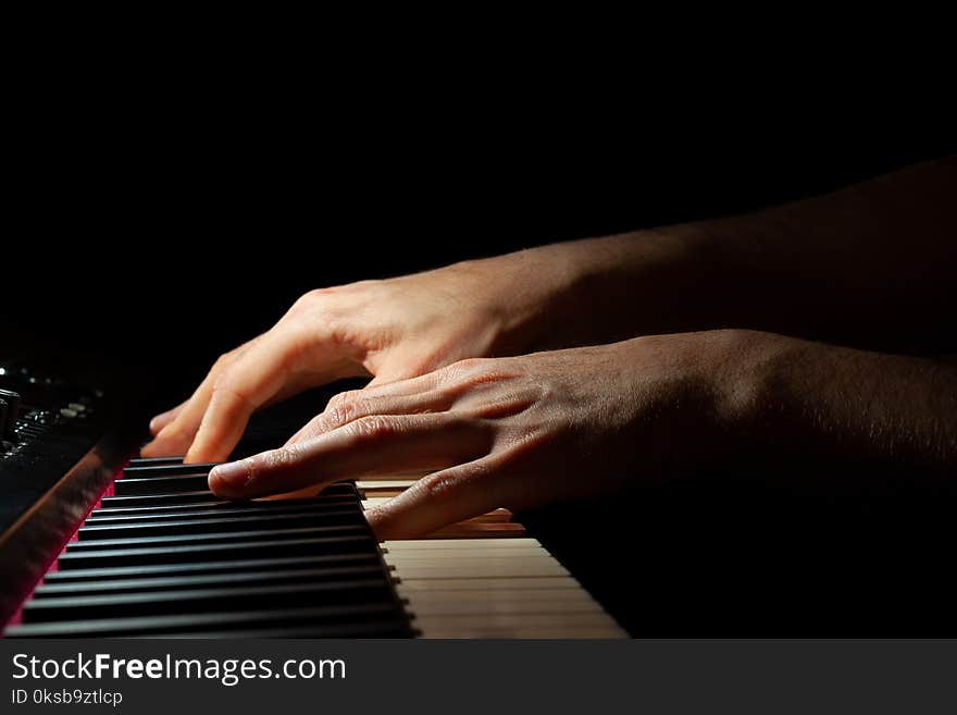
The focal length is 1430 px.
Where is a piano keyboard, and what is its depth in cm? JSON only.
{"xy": [296, 568], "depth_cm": 38.4}
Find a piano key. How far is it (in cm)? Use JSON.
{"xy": [208, 600], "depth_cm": 36.3}
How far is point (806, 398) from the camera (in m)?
0.476
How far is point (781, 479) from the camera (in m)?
0.476
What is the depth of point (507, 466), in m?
0.442
